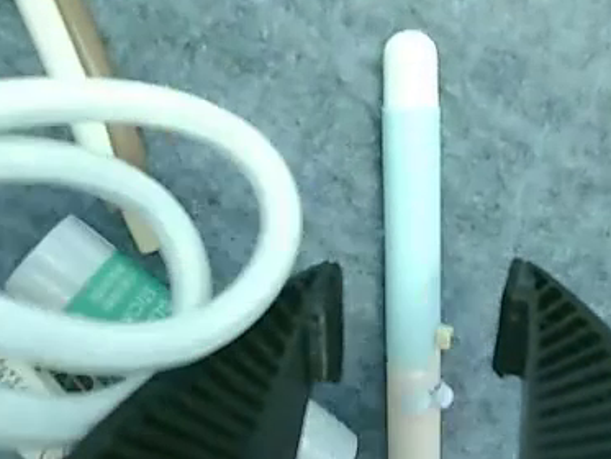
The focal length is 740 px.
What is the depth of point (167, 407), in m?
0.091
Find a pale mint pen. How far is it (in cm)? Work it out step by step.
Location: (410, 163)
Edges: (385, 284), (441, 284)
Apparent span = 441 - 385 = 56 px
Real span ≈ 1.2 cm
Depth = focal length * real span / apparent span = 740 * 1.2 / 56 = 15.9 cm
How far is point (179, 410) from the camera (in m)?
0.091
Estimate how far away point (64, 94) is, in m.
0.087
